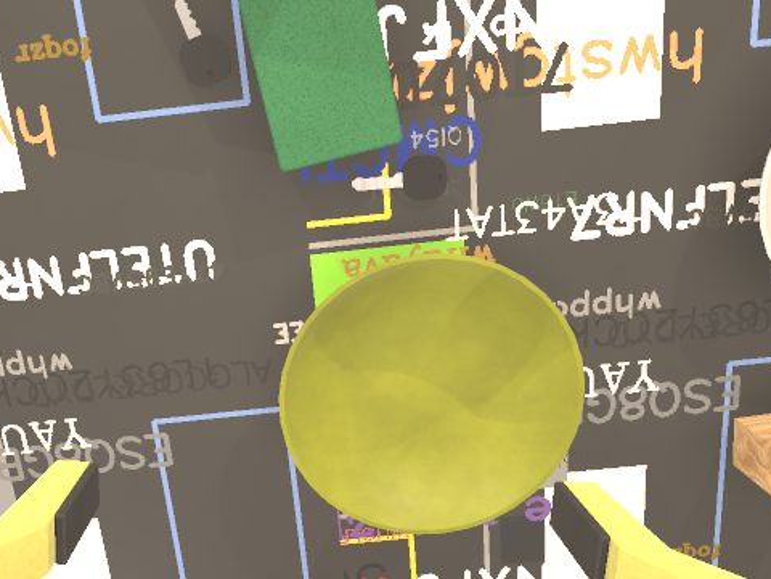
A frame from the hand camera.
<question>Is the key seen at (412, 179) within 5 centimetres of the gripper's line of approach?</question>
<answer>no</answer>
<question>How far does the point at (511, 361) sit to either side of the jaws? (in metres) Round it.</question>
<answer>0.13 metres to the right</answer>
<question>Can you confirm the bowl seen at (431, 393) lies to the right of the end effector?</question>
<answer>yes</answer>
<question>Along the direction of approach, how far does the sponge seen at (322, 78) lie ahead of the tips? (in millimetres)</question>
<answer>about 232 millimetres</answer>
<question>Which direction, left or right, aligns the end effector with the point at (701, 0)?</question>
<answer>right</answer>
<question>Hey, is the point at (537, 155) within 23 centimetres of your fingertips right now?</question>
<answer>no</answer>
